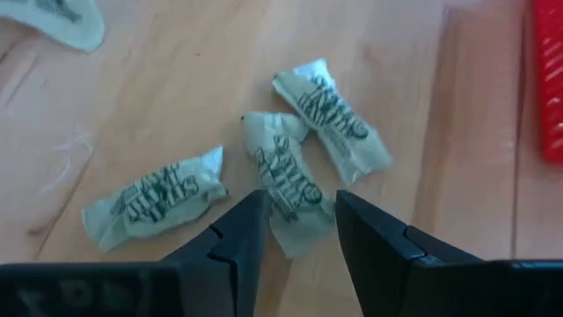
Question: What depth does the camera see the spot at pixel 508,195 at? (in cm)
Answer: Approx. 12.4 centimetres

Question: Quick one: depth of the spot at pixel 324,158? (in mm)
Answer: Approx. 121 millimetres

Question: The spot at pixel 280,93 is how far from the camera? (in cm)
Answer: Approx. 12.0 centimetres

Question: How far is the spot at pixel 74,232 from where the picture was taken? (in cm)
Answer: Approx. 10.3 centimetres

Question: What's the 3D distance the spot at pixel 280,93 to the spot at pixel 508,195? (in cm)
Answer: Approx. 11.0 centimetres

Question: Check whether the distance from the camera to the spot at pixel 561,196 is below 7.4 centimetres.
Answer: No

